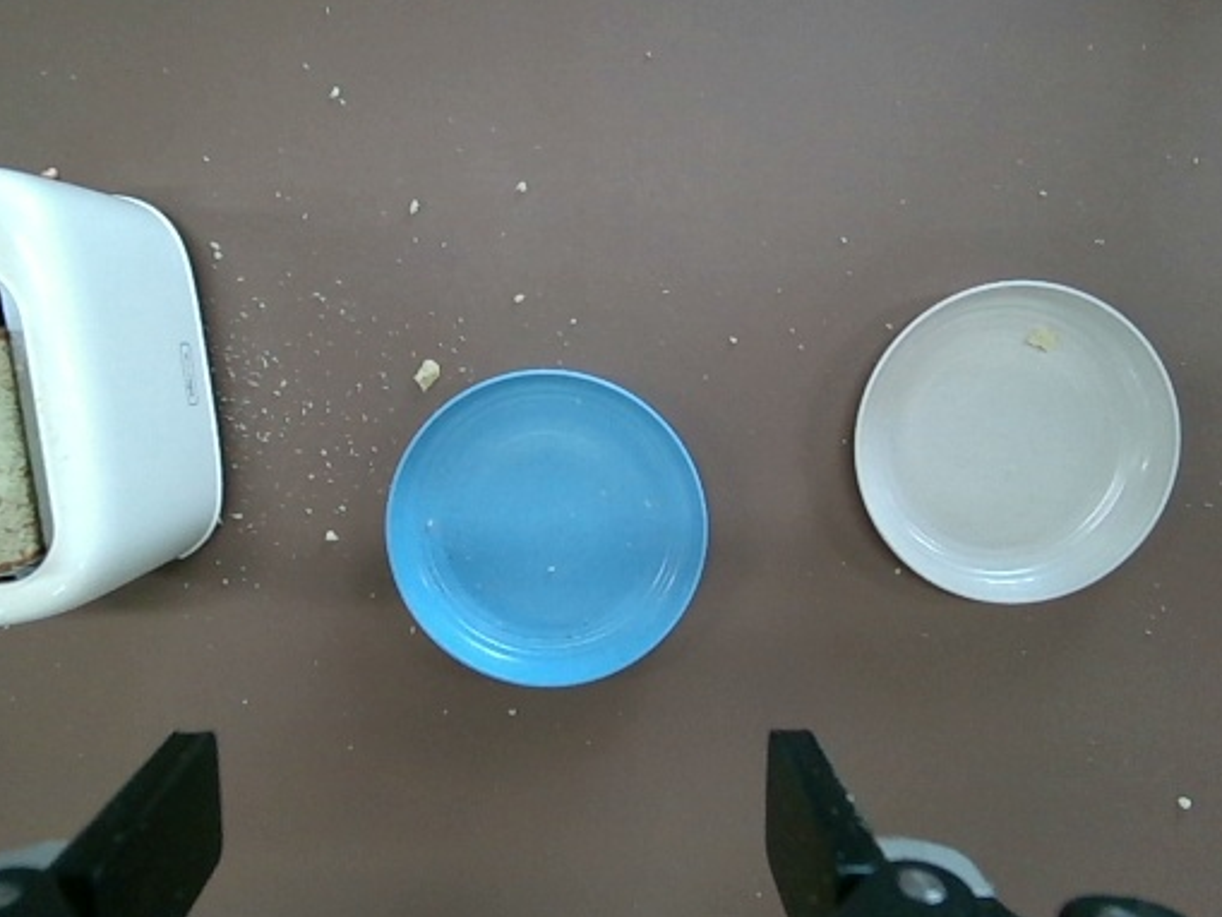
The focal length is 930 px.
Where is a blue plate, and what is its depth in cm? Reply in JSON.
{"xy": [548, 524], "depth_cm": 58.9}
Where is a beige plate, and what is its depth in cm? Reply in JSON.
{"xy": [1014, 445], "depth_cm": 56.5}
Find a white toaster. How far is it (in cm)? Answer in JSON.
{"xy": [116, 380], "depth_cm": 46.5}
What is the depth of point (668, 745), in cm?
60.4
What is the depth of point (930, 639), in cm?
59.4
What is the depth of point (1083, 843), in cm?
60.0
